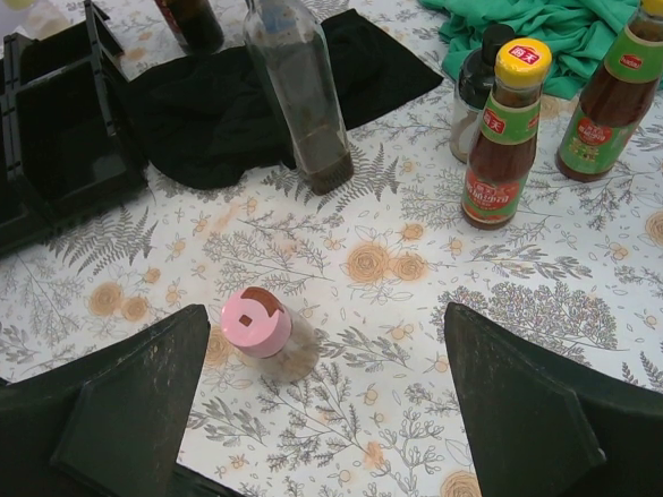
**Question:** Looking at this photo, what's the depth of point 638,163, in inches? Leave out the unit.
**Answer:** 17.3

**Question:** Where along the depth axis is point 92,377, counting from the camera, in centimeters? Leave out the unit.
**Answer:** 8.1

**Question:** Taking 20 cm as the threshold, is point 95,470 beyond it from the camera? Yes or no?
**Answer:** No.

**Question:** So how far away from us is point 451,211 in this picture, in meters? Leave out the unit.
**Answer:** 0.455

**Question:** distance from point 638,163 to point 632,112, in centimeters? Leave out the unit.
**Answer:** 10.9

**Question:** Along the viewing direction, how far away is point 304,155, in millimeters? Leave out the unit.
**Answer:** 434

